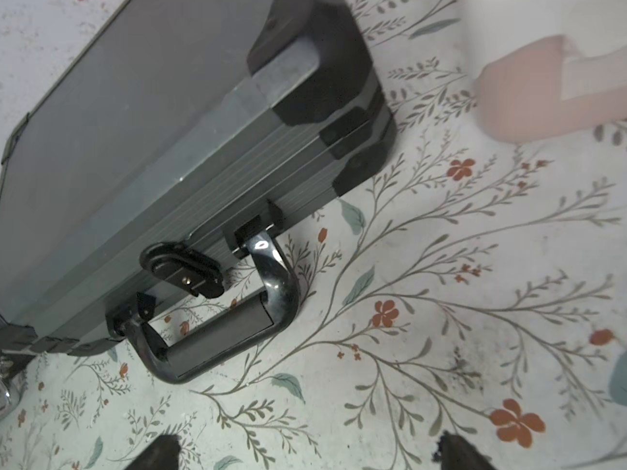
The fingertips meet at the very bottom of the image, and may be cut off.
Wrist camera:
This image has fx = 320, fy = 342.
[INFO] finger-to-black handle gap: 122 millimeters
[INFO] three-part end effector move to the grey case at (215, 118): left: 47 millimeters; up: 79 millimeters; forward: 106 millimeters
